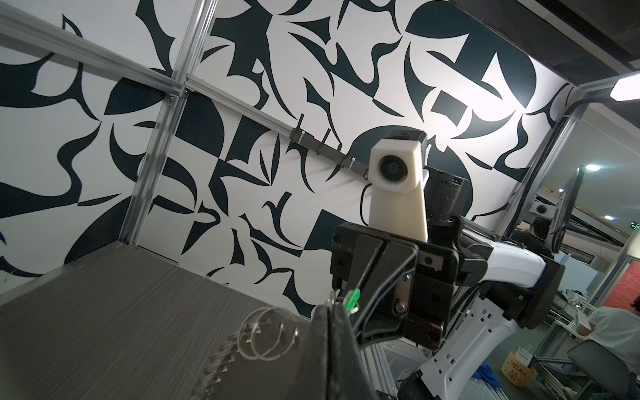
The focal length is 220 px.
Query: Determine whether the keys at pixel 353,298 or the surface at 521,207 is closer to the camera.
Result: The keys at pixel 353,298.
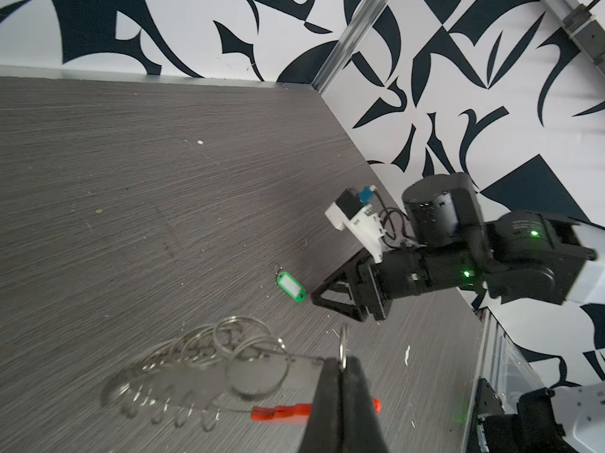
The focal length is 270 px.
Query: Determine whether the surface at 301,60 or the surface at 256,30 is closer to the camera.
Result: The surface at 256,30.
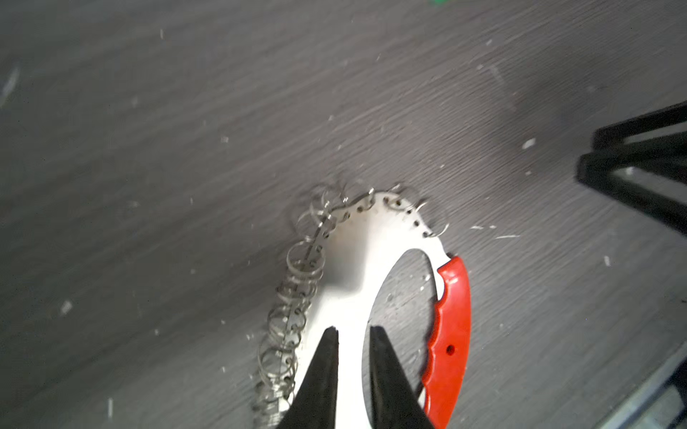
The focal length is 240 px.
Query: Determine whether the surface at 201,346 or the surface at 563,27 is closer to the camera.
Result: The surface at 201,346.
